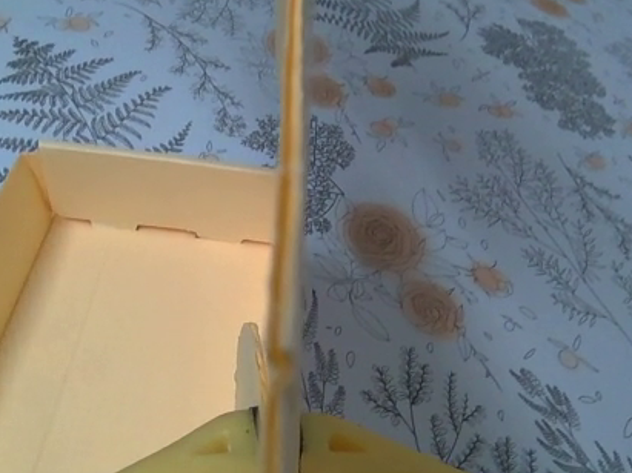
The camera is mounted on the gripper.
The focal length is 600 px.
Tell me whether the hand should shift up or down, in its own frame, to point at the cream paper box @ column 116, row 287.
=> down
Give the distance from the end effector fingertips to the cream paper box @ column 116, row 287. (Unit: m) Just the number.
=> 0.154
